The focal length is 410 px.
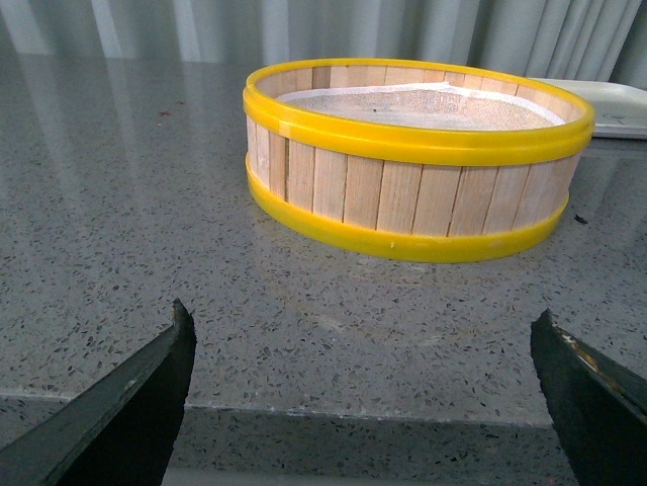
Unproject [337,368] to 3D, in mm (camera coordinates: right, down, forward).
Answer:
(5, 44, 150)

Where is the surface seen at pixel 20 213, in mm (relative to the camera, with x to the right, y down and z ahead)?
(-180, -21, 238)

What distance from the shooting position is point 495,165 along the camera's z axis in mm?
186

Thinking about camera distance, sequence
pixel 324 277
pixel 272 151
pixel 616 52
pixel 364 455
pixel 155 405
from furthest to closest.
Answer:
1. pixel 616 52
2. pixel 272 151
3. pixel 324 277
4. pixel 364 455
5. pixel 155 405

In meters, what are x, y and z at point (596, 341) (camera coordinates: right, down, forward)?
(0.115, 0.039, 0.168)

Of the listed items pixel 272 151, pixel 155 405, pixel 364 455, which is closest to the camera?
pixel 155 405

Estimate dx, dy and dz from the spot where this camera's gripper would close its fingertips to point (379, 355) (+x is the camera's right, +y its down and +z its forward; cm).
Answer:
(1.3, 2.0, 5.5)

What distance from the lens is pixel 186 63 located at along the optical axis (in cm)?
71.8

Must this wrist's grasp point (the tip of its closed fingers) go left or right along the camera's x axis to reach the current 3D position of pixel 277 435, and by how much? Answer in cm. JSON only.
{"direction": "left", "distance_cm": 2.5}

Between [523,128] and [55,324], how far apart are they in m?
0.322

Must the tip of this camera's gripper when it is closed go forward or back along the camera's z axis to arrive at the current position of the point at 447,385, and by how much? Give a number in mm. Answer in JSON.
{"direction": "forward", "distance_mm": 44}

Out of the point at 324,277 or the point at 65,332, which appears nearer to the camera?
the point at 65,332

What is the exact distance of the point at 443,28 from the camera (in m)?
0.684

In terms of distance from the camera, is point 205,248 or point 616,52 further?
point 616,52

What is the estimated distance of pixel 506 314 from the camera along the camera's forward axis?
7.08 inches

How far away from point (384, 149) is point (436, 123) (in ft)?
0.568

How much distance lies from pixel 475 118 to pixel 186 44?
0.582m

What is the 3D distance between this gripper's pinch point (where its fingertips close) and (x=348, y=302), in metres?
0.081

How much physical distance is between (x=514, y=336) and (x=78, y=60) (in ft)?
2.736

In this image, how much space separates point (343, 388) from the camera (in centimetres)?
14.3

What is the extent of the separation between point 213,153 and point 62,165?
113 mm

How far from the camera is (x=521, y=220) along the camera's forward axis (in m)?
0.210

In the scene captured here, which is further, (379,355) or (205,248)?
(205,248)

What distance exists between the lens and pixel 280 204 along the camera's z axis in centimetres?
23.0

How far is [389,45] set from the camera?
2.290 ft

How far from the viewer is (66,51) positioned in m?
0.730

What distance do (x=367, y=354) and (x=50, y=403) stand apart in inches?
4.44
